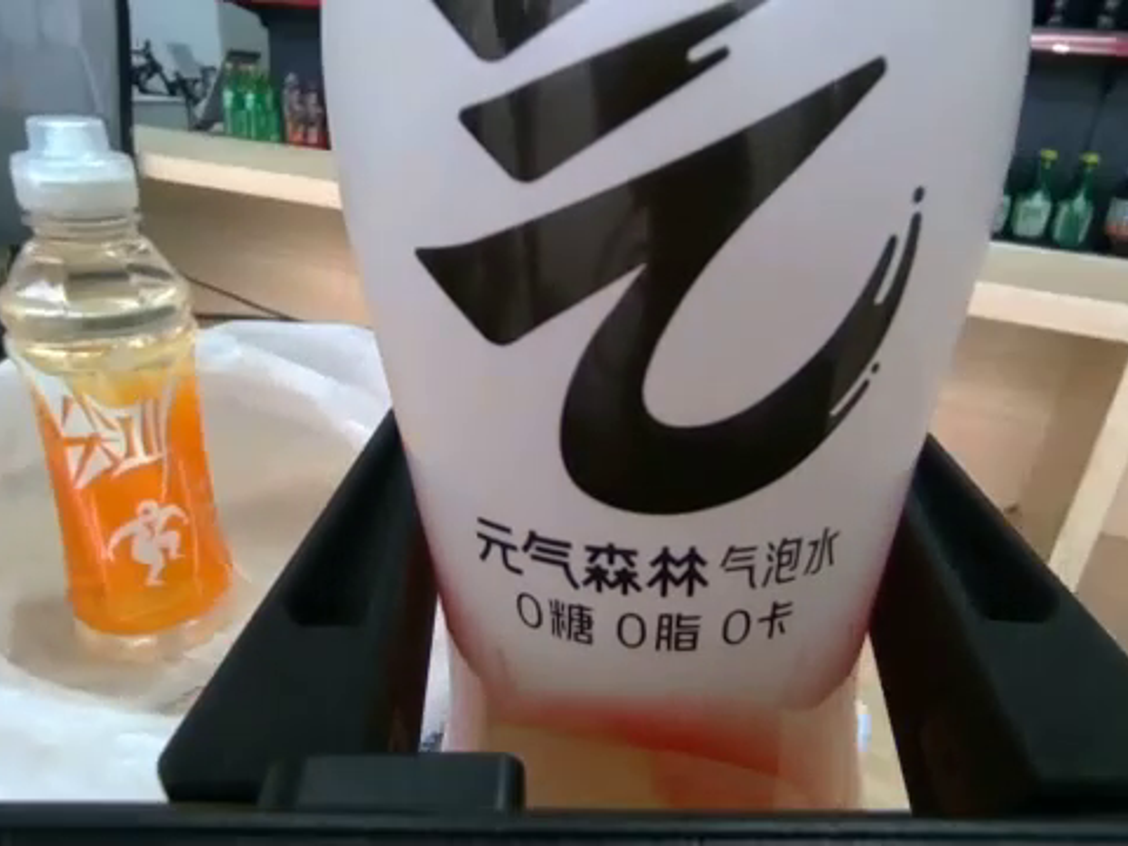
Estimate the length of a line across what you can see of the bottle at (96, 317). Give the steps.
Physical size ≈ 23.4 cm
Edge pixels: (47, 118), (179, 650)
Size in the image = √((179 - 47)² + (650 - 118)²) = 548 px
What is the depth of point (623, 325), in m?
0.065
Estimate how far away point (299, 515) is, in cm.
47.5
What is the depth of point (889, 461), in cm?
7.9
